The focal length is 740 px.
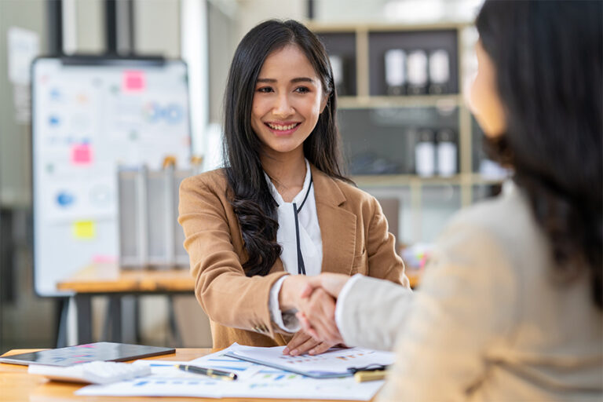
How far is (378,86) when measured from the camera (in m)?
5.94

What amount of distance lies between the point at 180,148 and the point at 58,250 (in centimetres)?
84

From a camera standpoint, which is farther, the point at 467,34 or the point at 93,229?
the point at 467,34

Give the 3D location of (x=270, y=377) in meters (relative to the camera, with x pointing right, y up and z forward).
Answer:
(-0.05, -0.30, 1.26)

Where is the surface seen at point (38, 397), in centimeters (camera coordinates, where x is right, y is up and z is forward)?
(-43, -32, 120)

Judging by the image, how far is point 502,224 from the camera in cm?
79

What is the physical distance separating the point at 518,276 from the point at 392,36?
5.35m

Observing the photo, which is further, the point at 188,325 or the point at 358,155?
the point at 358,155

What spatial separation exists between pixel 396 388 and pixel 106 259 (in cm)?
334

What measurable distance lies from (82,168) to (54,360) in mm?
2710

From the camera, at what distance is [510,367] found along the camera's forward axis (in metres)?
0.83

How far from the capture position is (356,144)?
19.7 ft

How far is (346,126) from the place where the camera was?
6020mm

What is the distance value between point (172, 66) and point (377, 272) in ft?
8.40

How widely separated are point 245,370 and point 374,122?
4895 mm

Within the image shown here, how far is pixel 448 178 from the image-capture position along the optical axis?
5.74m

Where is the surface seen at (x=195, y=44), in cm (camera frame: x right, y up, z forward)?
(-88, 131, 615)

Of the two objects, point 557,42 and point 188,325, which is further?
point 188,325

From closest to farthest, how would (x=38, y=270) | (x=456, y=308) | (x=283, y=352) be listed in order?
1. (x=456, y=308)
2. (x=283, y=352)
3. (x=38, y=270)

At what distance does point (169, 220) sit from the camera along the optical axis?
313cm

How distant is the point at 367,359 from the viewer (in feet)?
4.47

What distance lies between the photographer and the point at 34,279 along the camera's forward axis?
3.79m

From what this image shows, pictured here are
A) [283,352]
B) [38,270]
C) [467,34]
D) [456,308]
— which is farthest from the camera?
[467,34]
